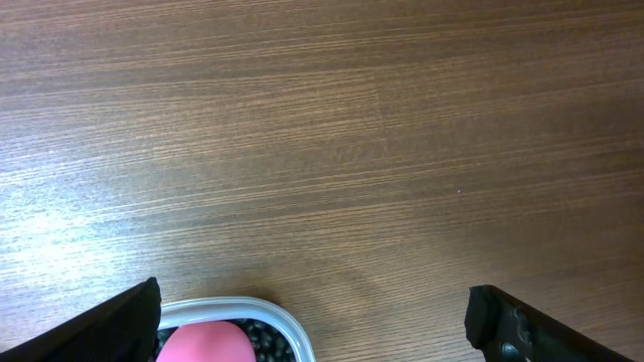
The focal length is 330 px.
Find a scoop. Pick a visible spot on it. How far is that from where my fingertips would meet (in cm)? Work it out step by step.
Where the fingertips would meet: at (318, 300), depth ≈ 9.5 cm
Scoop: at (205, 345), depth ≈ 20.0 cm
Forward = object depth − fingertip depth = 20.0 − 9.5 = 10.5 cm
Right of the fingertips ≈ -6.9 cm
Down from the fingertips ≈ 6.7 cm
Total distance = √(forward² + right² + down²) = √(10.5² + (-6.9)² + 6.7²) = 14.2 cm
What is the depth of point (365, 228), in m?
0.273
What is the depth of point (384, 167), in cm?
27.8
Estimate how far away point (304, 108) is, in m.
0.280
